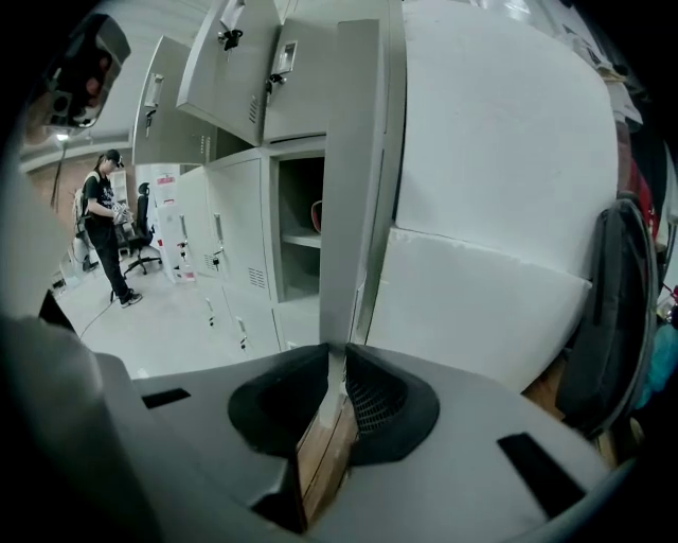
**What distance separates point (482, 267) from the camera?
A: 19.9 centimeters B: 37.8 centimeters**
A

**Tell me the distance from the camera to point (210, 336).
A: 283.7 centimeters B: 192.4 centimeters C: 130.5 centimeters D: 88.5 centimeters**
D

**Answer this for the image: point (224, 265) closer to the camera than point (329, 314)?
A: No B: Yes**
A

**From point (482, 267), how far is point (382, 294)?
A: 36.0 centimeters B: 17.2 centimeters**
B

